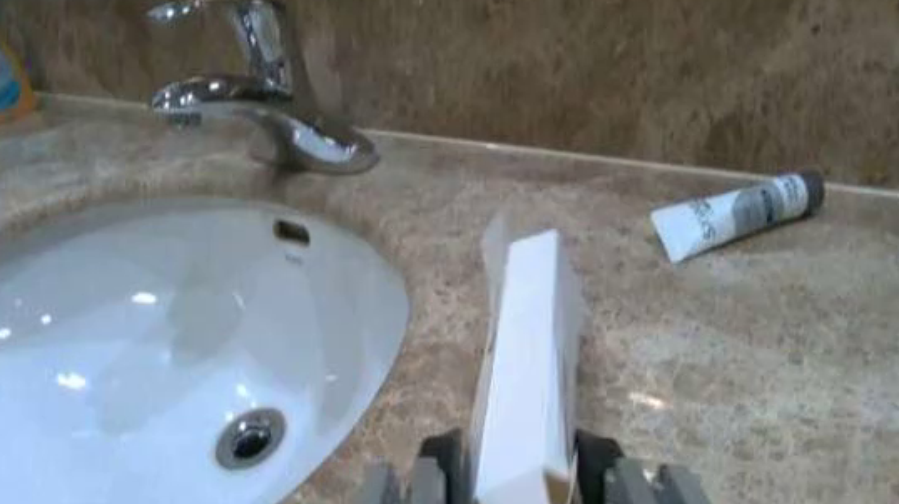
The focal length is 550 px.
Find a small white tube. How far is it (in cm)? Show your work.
Location: (734, 217)
Opposite edges: (658, 238), (825, 188)
Size in the image = √((825 − 658)² + (238 − 188)²) = 174 px
Physical size ≈ 11.7 cm
Distance = focal length × physical size / size in the image = 550 × 11.7 / 174 = 37.0 cm
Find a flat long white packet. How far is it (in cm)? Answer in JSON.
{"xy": [522, 344], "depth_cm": 23.5}
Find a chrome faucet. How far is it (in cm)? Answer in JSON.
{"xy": [266, 100], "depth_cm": 46.8}
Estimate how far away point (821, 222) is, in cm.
36.0
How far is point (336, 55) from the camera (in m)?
0.557
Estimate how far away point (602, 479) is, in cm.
17.2
